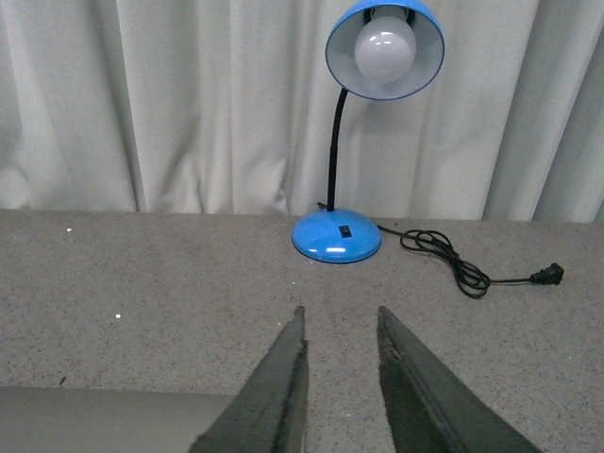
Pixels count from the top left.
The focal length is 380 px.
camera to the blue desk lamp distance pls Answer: approximately 0.36 m
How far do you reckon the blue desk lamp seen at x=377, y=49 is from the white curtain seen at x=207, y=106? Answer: approximately 0.34 m
